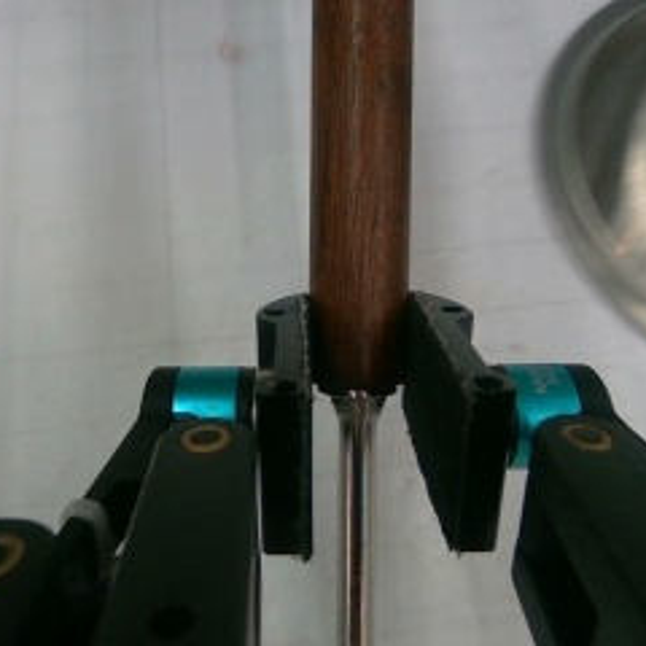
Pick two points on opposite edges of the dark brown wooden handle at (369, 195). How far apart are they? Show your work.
Physical span ≈ 1.5 cm
Opposite edges: (314, 195), (408, 196)
Span in the image = √((408 − 314)² + (196 − 195)²) = 94 px
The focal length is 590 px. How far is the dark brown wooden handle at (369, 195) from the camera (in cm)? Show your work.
Distance from the camera = focal length × physical span ÷ span in the image = 590 × 1.5 ÷ 94 = 9.4 cm
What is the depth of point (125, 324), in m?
0.162
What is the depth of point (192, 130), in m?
0.180
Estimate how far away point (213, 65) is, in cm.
18.7
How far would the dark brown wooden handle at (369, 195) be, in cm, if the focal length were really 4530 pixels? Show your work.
Distance from the camera = focal length × physical span ÷ span in the image = 4530 × 1.5 ÷ 94 = 72.3 cm
